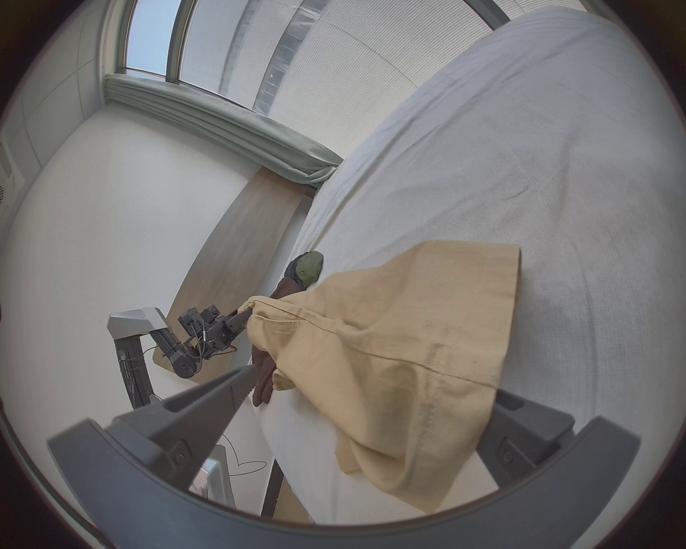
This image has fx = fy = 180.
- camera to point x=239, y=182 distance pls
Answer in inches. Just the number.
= 44.7
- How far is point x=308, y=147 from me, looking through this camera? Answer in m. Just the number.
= 1.086
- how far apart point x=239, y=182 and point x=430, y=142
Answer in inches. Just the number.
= 51.1
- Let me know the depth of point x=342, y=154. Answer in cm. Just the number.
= 119.2
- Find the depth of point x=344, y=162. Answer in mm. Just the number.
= 1088
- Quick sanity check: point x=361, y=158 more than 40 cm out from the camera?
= Yes.
